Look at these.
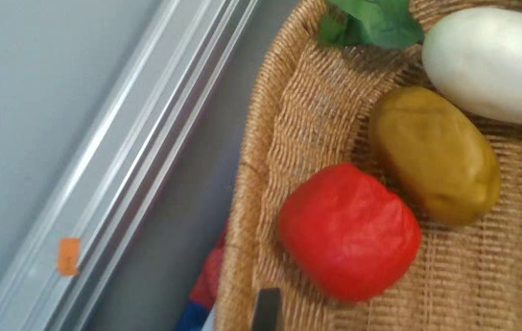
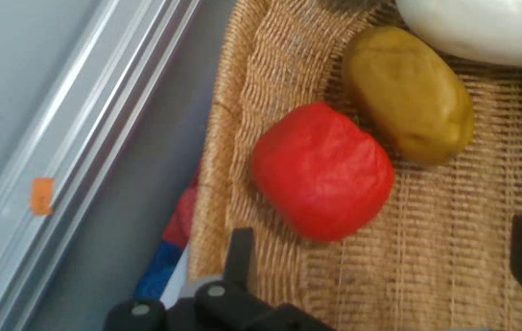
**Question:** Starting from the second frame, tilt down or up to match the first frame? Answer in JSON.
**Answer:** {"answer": "up"}

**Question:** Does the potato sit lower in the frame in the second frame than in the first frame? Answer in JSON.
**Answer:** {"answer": "no"}

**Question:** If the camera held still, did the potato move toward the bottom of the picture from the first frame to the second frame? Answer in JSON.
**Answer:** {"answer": "no"}

